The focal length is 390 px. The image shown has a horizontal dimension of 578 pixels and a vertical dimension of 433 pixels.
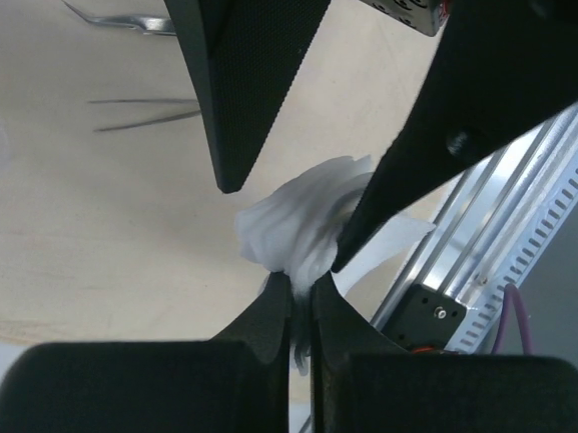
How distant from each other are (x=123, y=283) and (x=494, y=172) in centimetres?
30.8

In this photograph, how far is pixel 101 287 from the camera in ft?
0.878

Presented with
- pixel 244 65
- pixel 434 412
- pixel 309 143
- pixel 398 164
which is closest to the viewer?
pixel 434 412

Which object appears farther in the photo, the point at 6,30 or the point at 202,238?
the point at 202,238

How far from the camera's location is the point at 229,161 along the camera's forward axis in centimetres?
13.8

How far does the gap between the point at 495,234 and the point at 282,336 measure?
0.329 metres

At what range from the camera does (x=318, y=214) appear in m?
0.130

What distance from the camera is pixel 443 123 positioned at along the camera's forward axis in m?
0.071

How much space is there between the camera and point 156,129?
0.808 feet

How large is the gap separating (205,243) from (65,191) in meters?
0.092

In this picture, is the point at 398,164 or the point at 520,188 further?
the point at 520,188

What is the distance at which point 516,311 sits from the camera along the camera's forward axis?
37.3 centimetres

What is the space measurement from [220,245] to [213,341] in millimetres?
250

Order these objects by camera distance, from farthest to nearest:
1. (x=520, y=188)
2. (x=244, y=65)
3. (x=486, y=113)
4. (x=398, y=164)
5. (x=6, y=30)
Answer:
(x=520, y=188) > (x=6, y=30) > (x=244, y=65) > (x=398, y=164) > (x=486, y=113)

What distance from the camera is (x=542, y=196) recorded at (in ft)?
1.147

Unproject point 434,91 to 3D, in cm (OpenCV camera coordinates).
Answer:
(2.5, -2.2, 6.6)

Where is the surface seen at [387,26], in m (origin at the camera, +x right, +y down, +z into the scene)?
(0.067, -0.130, 0.264)

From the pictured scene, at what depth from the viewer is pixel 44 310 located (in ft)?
0.860

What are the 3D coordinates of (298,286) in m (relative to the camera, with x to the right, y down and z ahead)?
(0.003, 0.021, 0.118)

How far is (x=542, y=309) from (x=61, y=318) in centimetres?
44.2

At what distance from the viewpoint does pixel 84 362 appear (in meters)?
0.034

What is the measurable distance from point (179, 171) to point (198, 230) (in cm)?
4.3

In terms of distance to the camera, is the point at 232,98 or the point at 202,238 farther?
the point at 202,238
